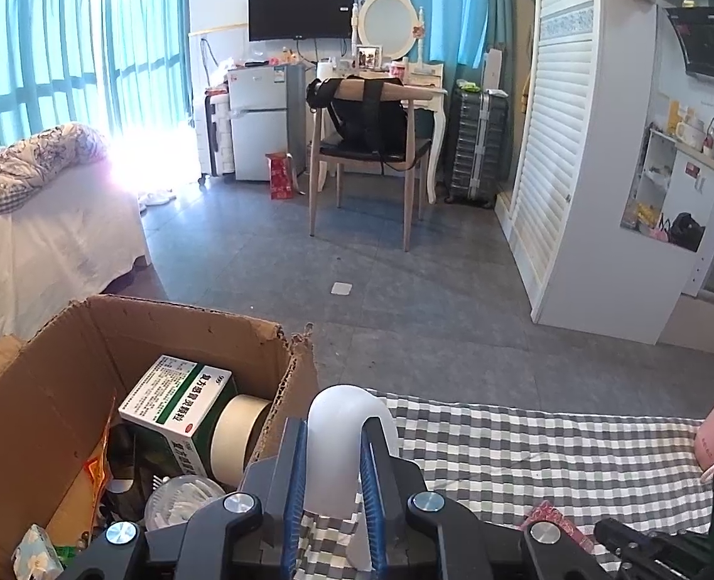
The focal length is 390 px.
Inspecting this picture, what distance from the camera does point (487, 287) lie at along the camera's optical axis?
1.494 m

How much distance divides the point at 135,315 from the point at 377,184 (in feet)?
7.563

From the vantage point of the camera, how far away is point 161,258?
5.315ft

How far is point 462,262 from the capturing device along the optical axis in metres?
1.658

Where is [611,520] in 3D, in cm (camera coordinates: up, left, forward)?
(-15.9, -19.1, 19.8)

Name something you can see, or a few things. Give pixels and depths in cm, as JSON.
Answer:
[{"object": "cardboard box", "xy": [32, 403], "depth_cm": 23.5}]

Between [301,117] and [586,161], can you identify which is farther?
[301,117]

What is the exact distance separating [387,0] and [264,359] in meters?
2.487

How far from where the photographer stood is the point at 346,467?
10.9 cm

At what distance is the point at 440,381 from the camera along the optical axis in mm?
1059

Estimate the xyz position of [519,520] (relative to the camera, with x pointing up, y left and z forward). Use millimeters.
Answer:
(-174, -131, 244)

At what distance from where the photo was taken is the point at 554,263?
117.6 cm

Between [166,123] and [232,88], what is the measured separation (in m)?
1.019

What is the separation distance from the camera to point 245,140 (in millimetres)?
2287

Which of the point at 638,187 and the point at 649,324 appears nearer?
the point at 638,187

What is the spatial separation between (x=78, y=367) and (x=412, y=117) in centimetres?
140.7

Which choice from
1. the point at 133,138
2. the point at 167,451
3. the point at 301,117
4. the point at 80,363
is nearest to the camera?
the point at 167,451

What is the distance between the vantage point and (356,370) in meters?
1.085
